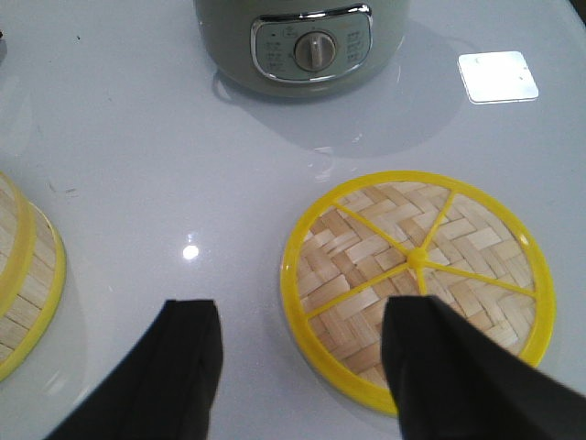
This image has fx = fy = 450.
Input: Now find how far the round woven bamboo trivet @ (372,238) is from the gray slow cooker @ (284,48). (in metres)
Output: 0.205 m
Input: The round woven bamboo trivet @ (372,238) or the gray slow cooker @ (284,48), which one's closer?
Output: The round woven bamboo trivet
